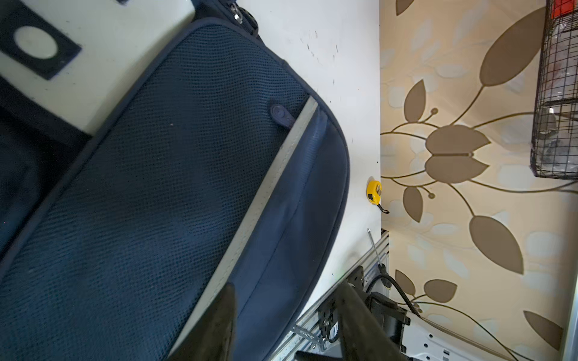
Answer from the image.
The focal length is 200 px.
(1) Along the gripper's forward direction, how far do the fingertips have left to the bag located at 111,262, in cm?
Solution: ~2.1 centimeters
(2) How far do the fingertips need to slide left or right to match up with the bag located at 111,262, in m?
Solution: left by 0.098 meters
